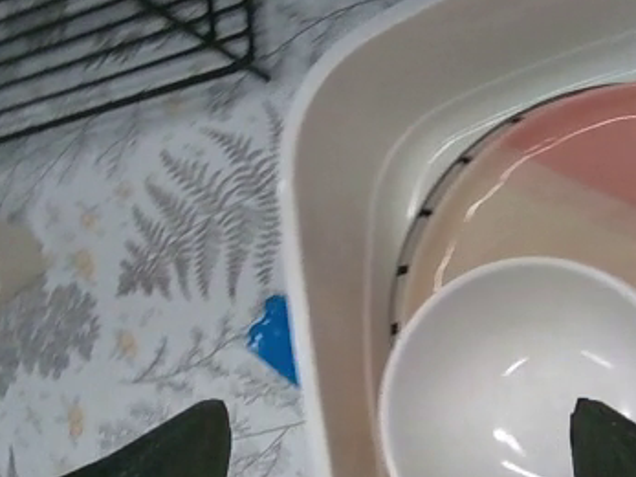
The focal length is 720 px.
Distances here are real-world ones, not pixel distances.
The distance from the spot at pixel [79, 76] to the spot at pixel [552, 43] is 0.29 metres.
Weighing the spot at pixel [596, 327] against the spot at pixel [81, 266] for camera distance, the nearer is the spot at pixel [596, 327].
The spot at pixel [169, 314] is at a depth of 0.42 metres.
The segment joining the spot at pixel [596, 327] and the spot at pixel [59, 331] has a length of 0.34 metres.
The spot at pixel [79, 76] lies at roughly 0.47 metres from the camera.
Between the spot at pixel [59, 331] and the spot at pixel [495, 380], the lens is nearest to the spot at pixel [495, 380].
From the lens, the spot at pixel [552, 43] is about 0.31 metres away.
